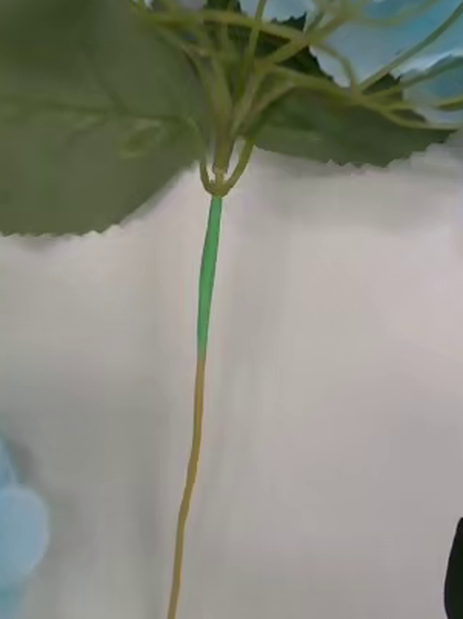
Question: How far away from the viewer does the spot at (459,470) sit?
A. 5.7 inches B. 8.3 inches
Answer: B. 8.3 inches

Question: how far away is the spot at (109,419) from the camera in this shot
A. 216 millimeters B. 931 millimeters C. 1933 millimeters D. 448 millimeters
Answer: A. 216 millimeters

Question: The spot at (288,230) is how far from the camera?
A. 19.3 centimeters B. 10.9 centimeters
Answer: A. 19.3 centimeters

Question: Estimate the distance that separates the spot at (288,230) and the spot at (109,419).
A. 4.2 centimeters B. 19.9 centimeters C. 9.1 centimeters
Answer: C. 9.1 centimeters

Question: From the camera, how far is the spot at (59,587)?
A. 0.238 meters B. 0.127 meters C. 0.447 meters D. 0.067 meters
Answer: A. 0.238 meters

